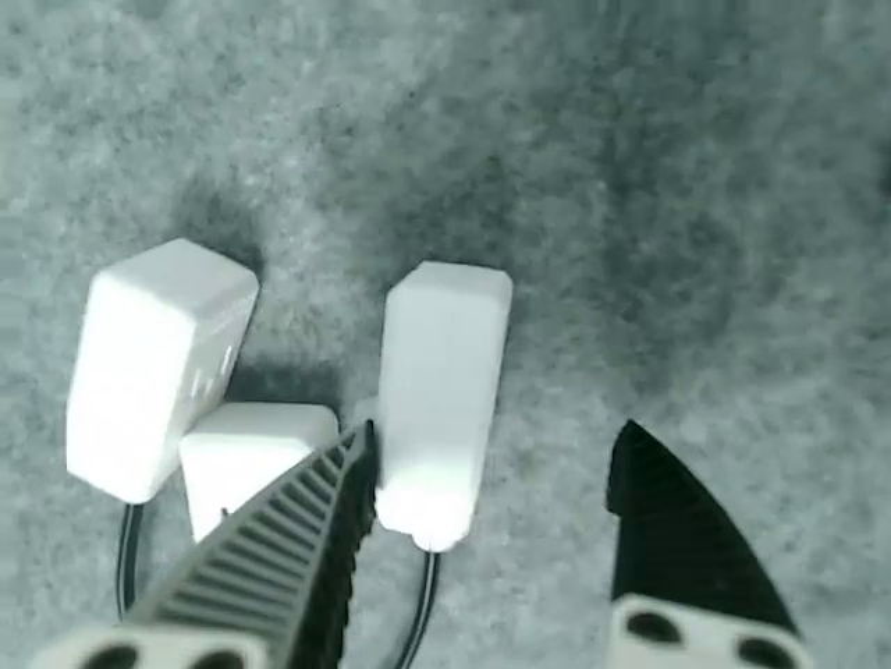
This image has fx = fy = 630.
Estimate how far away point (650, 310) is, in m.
0.141
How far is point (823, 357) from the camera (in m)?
0.142
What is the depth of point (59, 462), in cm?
18.0
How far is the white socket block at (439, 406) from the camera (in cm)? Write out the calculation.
Actual size ≈ 2.3 cm
Endpoints: (379, 398), (494, 414)
Apparent size = √((494 - 379)² + (414 - 398)²) = 116 px
Depth = focal length · actual size / apparent size = 630 · 2.3 / 116 = 12.5 cm
